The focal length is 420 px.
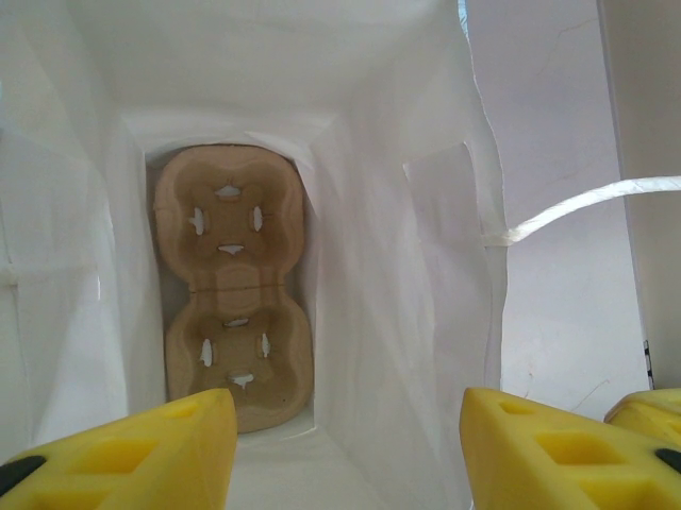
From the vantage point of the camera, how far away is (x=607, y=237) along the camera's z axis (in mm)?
505

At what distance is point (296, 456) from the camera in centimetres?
27.6

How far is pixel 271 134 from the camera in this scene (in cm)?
27.6

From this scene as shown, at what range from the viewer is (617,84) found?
528mm

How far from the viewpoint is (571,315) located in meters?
0.485

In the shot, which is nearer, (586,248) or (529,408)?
(529,408)

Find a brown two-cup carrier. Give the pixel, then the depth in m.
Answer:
[232, 287], 0.311 m

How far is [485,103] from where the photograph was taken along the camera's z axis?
1.466ft

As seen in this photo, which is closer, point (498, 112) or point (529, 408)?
point (529, 408)

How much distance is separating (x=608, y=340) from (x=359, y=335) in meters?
0.408

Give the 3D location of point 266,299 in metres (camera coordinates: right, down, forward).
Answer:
(-0.058, 0.035, 0.326)

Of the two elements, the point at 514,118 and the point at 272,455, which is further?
the point at 514,118

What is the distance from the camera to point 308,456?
0.901 ft

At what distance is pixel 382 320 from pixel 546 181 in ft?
1.158

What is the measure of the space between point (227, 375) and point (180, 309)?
7.2 cm

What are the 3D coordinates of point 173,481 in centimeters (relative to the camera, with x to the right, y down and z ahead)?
(-2.5, 3.5, 6.3)

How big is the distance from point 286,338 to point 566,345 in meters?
0.341

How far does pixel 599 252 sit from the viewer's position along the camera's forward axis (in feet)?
1.641
